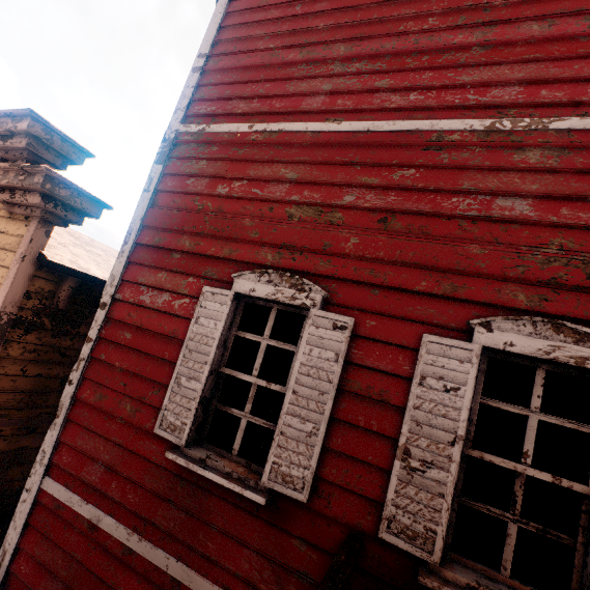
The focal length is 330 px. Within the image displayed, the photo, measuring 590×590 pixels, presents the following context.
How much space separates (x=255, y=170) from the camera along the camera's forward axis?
3414mm

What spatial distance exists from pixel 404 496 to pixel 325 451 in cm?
60

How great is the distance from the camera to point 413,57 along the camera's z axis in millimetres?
3112

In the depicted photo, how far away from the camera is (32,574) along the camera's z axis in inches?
119

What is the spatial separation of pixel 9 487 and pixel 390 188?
6057 millimetres

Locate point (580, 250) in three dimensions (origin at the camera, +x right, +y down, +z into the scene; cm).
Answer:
(192, -30, 216)

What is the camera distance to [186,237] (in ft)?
11.5

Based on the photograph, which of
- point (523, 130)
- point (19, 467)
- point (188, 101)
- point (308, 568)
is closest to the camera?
point (308, 568)

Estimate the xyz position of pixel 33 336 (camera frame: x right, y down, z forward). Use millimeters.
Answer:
(-3415, 555, 4484)

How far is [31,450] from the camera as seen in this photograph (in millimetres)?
4695

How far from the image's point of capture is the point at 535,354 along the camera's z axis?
204 cm

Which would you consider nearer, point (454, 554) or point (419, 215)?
point (454, 554)

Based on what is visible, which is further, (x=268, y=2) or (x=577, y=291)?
(x=268, y=2)

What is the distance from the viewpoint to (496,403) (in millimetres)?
2104

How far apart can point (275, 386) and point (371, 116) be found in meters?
2.57

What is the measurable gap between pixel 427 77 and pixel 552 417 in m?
2.92

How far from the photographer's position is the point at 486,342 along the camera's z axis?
84.9 inches

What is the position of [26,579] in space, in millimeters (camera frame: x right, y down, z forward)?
(-2442, 2598, 3036)

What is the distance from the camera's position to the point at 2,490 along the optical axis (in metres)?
4.46

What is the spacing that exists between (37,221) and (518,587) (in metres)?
5.80

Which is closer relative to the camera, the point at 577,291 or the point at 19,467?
the point at 577,291

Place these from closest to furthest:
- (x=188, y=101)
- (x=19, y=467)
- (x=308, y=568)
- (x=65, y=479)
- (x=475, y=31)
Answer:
1. (x=308, y=568)
2. (x=475, y=31)
3. (x=65, y=479)
4. (x=188, y=101)
5. (x=19, y=467)

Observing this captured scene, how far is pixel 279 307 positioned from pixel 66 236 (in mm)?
4859
